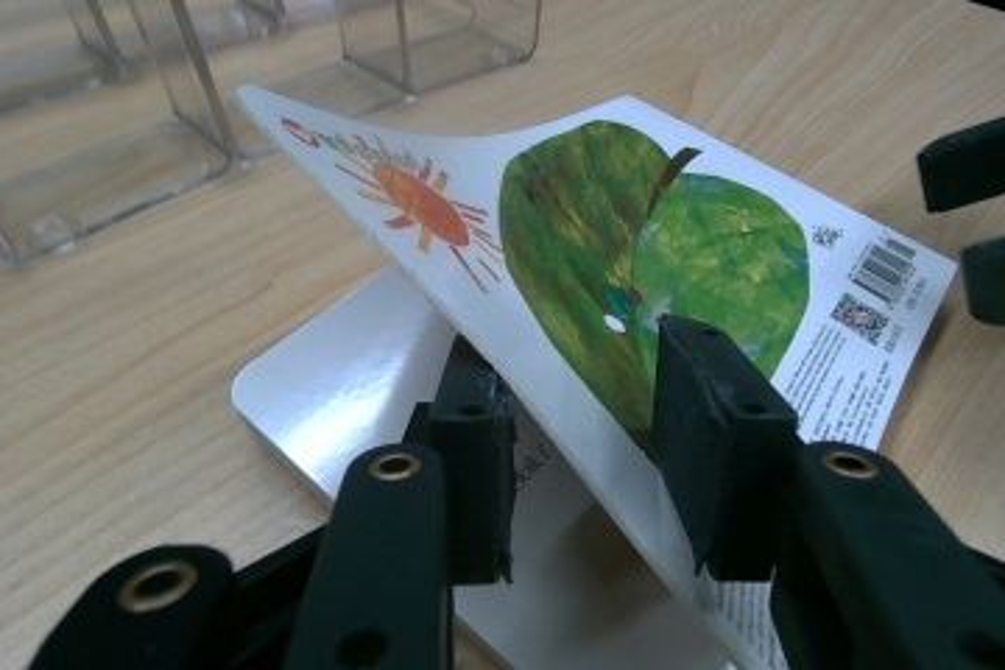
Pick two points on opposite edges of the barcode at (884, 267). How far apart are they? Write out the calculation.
Actual span ≈ 1.5 cm
Endpoints: (863, 257), (905, 278)
Span in the image = √((905 - 863)² + (278 - 257)²) = 47 px
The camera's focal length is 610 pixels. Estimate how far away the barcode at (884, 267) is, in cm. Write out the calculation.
Depth = focal length · actual span / span in the image = 610 · 1.5 / 47 = 19.5 cm
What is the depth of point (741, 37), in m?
0.338
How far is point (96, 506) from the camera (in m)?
0.142
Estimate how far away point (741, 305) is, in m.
0.173
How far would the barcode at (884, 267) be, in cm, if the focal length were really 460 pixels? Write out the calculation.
Depth = focal length · actual span / span in the image = 460 · 1.5 / 47 = 14.7 cm
